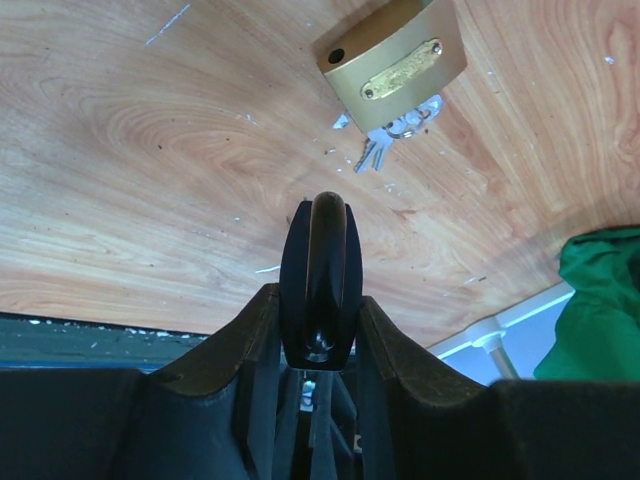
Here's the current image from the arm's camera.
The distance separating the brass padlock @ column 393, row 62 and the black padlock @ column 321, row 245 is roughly 4 inches.
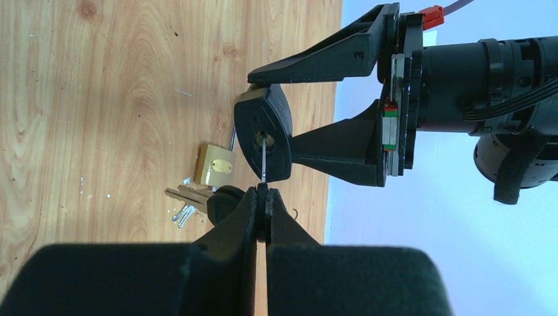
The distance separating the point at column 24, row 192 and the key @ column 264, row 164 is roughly 6 inches.
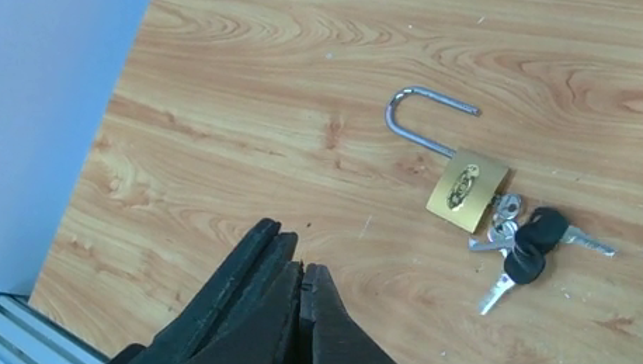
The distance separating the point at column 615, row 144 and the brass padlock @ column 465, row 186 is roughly 4 inches.
